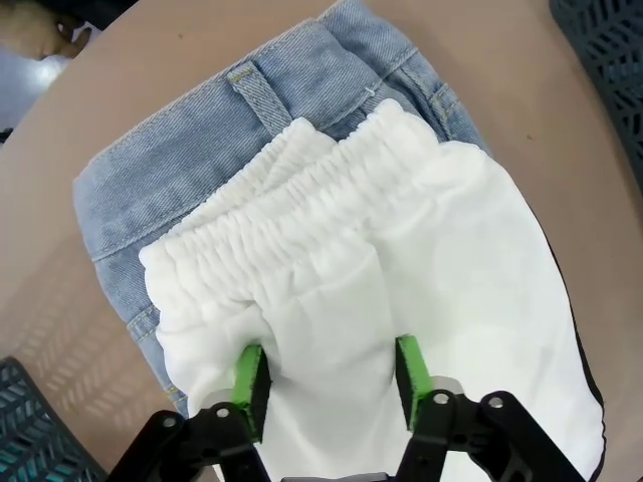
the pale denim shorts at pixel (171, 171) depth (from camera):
140 mm
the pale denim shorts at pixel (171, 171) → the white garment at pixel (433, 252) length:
110 mm
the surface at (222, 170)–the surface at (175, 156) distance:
21 mm
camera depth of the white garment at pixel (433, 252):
133 mm
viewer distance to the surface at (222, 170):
144 mm
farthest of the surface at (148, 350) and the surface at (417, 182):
the surface at (148, 350)
